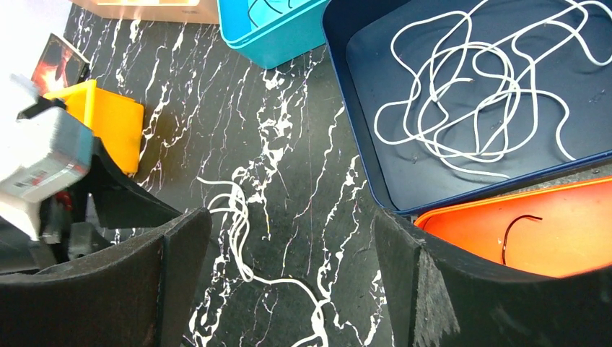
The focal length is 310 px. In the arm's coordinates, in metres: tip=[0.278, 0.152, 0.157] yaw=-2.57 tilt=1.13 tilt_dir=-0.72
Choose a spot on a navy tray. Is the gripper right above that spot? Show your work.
Navy tray: pixel (415, 186)
Where the gripper would land: (380, 221)
Offset right in the image ~ 0.032 m
Offset up in the image ~ 0.028 m
Image right, in the arm's axes = (cos(yaw), sin(yaw)) = (cos(-2.57), sin(-2.57)) = (-0.841, -0.541)
Image up, in the arm's axes = (-sin(yaw), cos(yaw)) = (0.541, -0.841)
Move = offset right * image right + offset up * image up = 0.032 * (-0.841, -0.541) + 0.028 * (0.541, -0.841) = (-0.012, -0.041) m
Goal = tip + move = (0.278, 0.152) + (-0.012, -0.041) = (0.266, 0.111) m
Distance to move = sqrt((-0.012)**2 + (-0.041)**2) = 0.043 m
Lined up (within 0.02 m)? 0.043 >= 0.02, so no
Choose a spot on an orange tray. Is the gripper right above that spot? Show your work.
Orange tray: pixel (557, 246)
Where the gripper would land: (380, 221)
Offset right in the image ~ 0.122 m
Offset up in the image ~ -0.020 m
Image right, in the arm's axes = (cos(yaw), sin(yaw)) = (cos(-2.57), sin(-2.57)) = (-0.841, -0.541)
Image up, in the arm's axes = (-sin(yaw), cos(yaw)) = (0.541, -0.841)
Move = offset right * image right + offset up * image up = 0.122 * (-0.841, -0.541) + (-0.020) * (0.541, -0.841) = (-0.113, -0.049) m
Goal = tip + move = (0.278, 0.152) + (-0.113, -0.049) = (0.165, 0.103) m
Distance to move = sqrt((-0.113)**2 + (-0.049)**2) = 0.123 m
Lined up (within 0.02 m)? 0.123 >= 0.02, so no
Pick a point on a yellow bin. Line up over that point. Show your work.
Yellow bin: pixel (107, 111)
Where the gripper would land: (380, 221)
Offset right in the image ~ -0.342 m
Offset up in the image ~ 0.152 m
Image right, in the arm's axes = (cos(yaw), sin(yaw)) = (cos(-2.57), sin(-2.57)) = (-0.841, -0.541)
Image up, in the arm's axes = (-sin(yaw), cos(yaw)) = (0.541, -0.841)
Move = offset right * image right + offset up * image up = -0.342 * (-0.841, -0.541) + 0.152 * (0.541, -0.841) = (0.370, 0.057) m
Goal = tip + move = (0.278, 0.152) + (0.370, 0.057) = (0.648, 0.209) m
Distance to move = sqrt(0.370**2 + 0.057**2) = 0.374 m
Lined up to begin with (within 0.02 m)? 0.374 >= 0.02, so no
